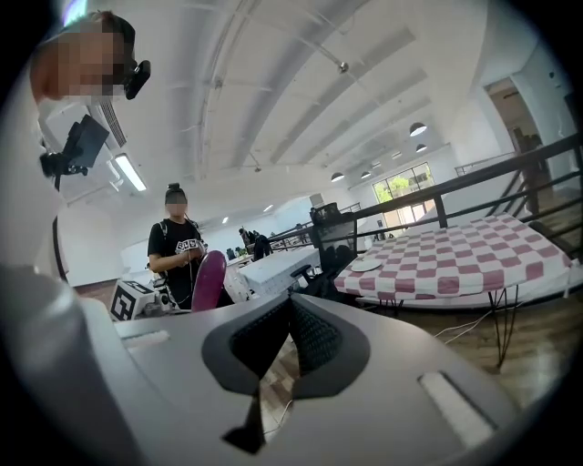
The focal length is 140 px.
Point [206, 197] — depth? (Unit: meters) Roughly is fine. 4.0
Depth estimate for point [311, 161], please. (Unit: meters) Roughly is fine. 5.3
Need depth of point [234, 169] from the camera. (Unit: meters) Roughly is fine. 4.2
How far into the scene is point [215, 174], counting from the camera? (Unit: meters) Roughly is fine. 3.9
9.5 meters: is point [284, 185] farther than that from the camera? No.
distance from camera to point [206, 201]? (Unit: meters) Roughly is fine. 4.0
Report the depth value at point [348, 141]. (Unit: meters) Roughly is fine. 4.5
